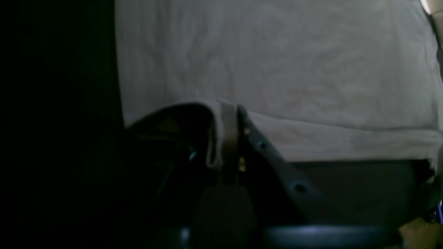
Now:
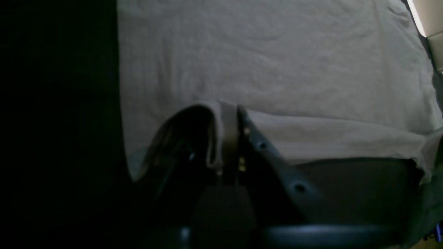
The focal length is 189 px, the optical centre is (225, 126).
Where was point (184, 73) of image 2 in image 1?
[184, 15]
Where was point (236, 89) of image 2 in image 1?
[238, 38]
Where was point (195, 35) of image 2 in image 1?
out of view
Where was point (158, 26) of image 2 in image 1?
out of view
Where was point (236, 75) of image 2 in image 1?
[239, 24]
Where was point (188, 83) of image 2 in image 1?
[189, 26]
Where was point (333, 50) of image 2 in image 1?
[341, 10]
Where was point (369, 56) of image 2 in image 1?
[378, 21]
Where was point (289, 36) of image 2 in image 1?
out of view
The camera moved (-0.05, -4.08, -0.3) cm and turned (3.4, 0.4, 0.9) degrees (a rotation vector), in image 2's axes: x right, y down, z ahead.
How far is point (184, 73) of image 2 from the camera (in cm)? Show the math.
Same point in image 1: (184, 15)
Lens distortion: small
With the camera's turn undone = (184, 15) rotated by (-3.4, -0.4, -0.9) degrees = (182, 30)
Shift in y = 30 - 73 = -43 px
Pixels from centre = 30 - 126 = -96 px
Depth = (focal length * move down - pixels from centre * move ahead) / shift = (189 * (-4.08) - (-96) * (-0.3)) / (-43) = (-771.12 - 28.8) / (-43) = -799.92 / (-43) = 18.6 cm
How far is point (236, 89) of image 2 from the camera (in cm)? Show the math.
Same point in image 1: (238, 38)
Lens distortion: small
With the camera's turn undone = (238, 38) rotated by (-3.4, -0.4, -0.9) degrees = (235, 51)
Shift in y = 51 - 89 = -38 px
Pixels from centre = 51 - 126 = -75 px
Depth = (focal length * move down - pixels from centre * move ahead) / shift = (189 * (-4.08) - (-75) * (-0.3)) / (-38) = (-771.12 - 22.5) / (-38) = -793.62 / (-38) = 20.9 cm
